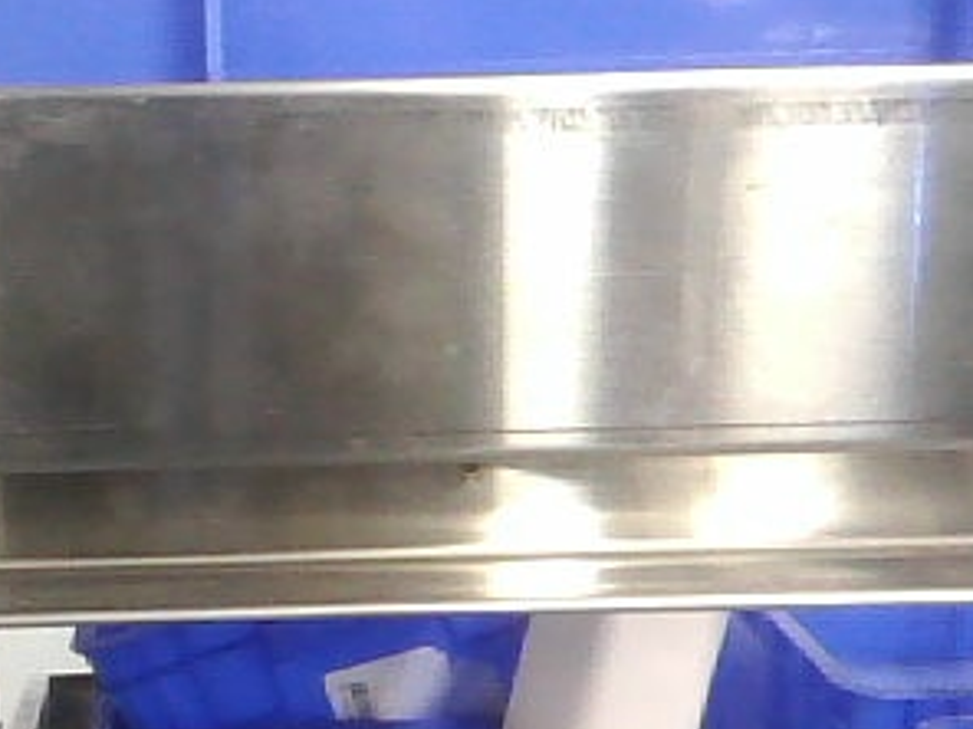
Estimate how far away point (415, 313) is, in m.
0.292
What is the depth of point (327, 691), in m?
0.952
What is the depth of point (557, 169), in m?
0.285
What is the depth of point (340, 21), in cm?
29.3
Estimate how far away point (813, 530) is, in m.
0.337
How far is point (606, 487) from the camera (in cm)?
33.1
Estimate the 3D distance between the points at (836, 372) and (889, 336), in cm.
1.1
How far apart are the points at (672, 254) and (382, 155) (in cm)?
5.5
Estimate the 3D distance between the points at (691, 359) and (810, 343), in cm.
2.2
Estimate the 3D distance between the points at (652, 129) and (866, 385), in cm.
6.2
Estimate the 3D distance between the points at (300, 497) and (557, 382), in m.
0.062
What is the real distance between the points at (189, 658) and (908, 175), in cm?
69.9
